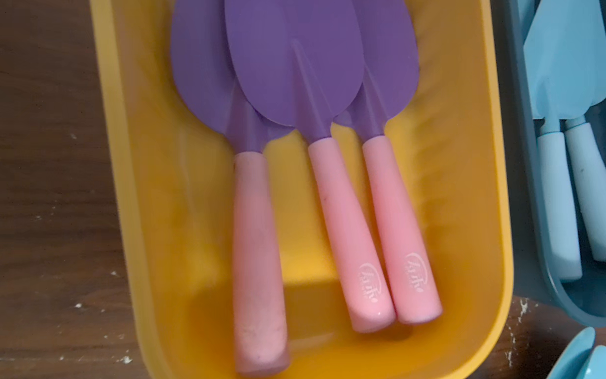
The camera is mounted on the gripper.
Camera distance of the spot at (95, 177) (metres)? 0.179 metres
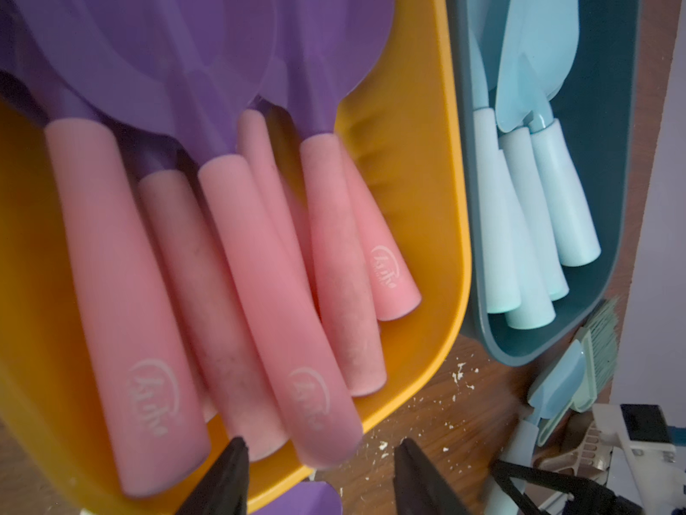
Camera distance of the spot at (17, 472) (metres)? 0.108 metres
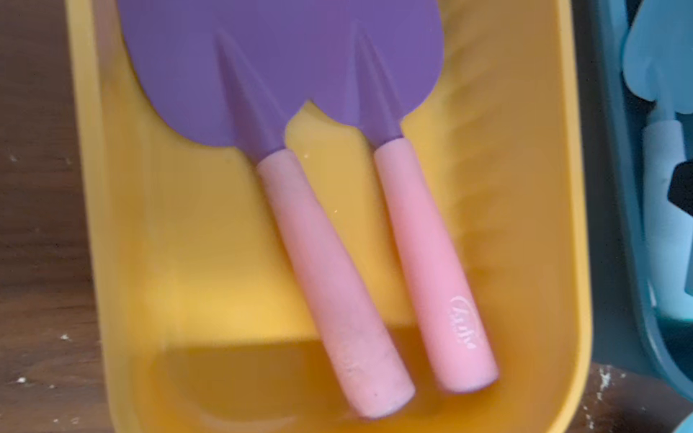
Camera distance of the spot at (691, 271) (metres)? 0.229 metres
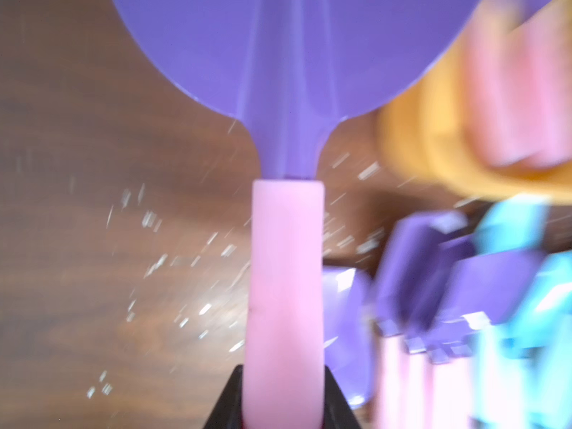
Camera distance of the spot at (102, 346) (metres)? 0.174 metres
